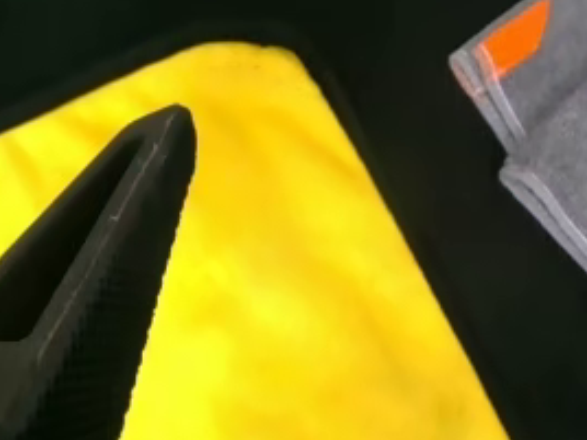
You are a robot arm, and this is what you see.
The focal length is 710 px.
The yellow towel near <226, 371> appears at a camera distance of 270 mm.
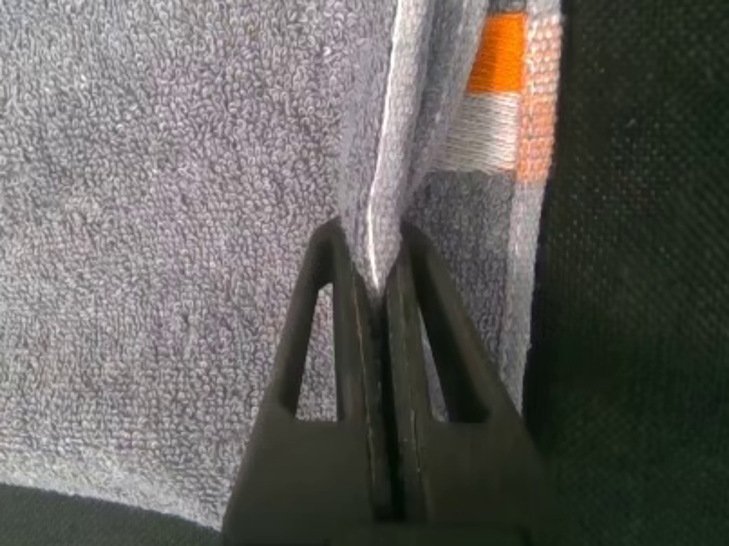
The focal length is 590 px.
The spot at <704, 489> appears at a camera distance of 134 mm.
